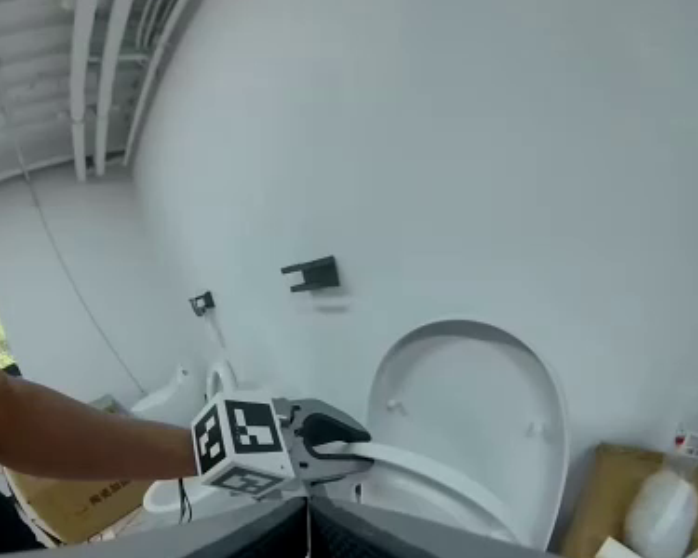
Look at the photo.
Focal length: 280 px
Question: Depth estimate for the lid, please.
Answer: 41.8 centimeters

